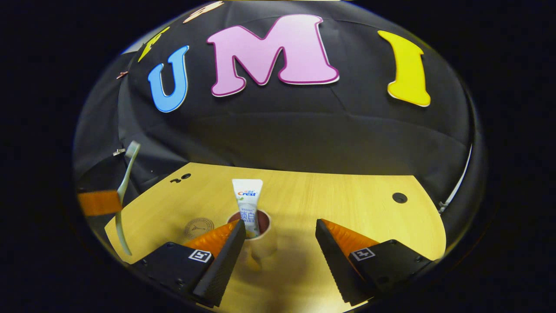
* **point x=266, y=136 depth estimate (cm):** 42.8
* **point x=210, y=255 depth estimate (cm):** 6.4
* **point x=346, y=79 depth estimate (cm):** 25.8
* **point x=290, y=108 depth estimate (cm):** 34.9
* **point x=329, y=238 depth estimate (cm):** 9.6
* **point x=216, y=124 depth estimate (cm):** 44.1
